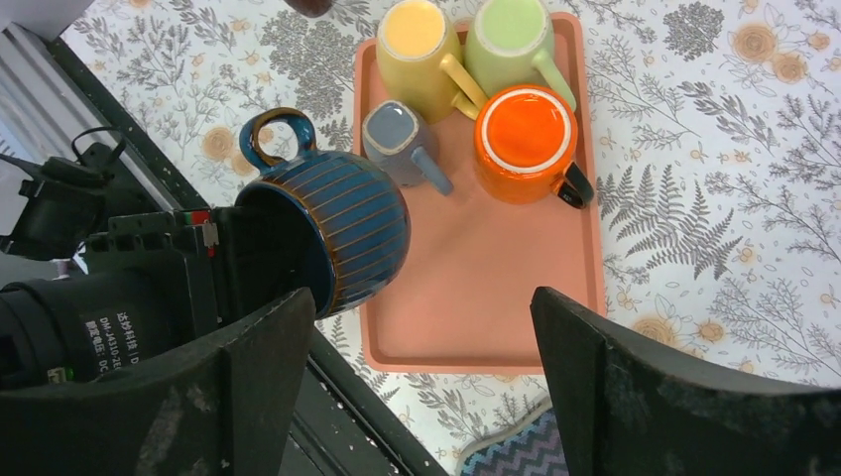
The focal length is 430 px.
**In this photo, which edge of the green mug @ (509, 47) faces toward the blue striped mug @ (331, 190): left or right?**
left

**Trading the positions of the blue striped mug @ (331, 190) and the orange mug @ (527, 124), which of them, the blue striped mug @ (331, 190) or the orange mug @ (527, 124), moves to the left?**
the orange mug

